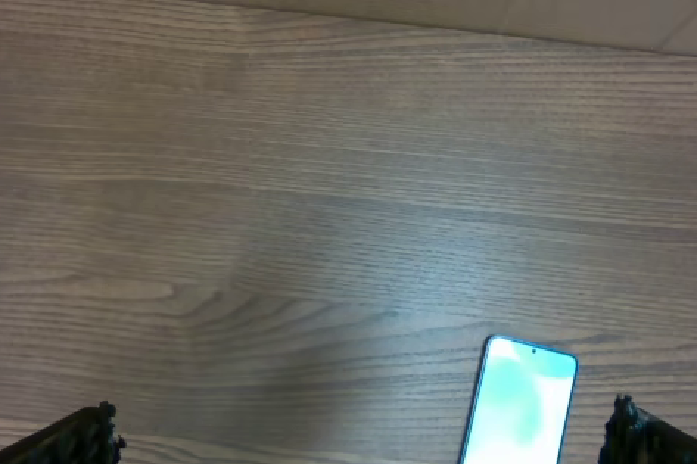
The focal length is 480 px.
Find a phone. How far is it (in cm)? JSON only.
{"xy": [509, 463], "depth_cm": 37.7}
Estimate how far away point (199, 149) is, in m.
0.411
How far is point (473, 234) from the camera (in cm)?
40.5
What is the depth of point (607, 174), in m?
0.412
